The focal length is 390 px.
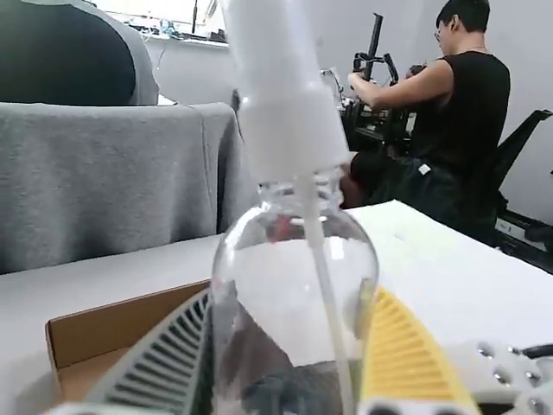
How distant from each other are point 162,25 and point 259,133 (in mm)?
2386

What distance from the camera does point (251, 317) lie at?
9.3 cm

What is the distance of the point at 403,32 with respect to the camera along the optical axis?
2699mm

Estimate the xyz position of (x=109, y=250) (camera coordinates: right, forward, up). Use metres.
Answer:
(-0.231, 0.537, -0.056)

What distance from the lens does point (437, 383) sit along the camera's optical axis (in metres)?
0.077

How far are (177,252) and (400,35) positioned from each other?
269.5cm

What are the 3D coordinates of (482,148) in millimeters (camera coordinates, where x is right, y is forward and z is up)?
(731, 1397, 219)

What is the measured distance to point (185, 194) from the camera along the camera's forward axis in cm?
56.1

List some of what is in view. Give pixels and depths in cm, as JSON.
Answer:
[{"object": "box", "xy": [96, 332], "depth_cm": 36.1}, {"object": "bottle", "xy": [294, 277], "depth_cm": 9.0}]

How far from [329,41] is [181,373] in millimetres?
2902

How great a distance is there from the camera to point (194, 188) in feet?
1.846

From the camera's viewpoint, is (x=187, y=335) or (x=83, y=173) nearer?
(x=187, y=335)

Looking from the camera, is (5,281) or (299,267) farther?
(5,281)

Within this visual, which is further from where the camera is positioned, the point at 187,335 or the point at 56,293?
the point at 56,293

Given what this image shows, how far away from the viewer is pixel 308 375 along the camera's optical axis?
0.093 m

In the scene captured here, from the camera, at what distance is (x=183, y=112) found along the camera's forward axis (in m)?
0.510

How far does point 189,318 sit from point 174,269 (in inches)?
16.69

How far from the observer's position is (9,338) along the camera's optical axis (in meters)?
0.384
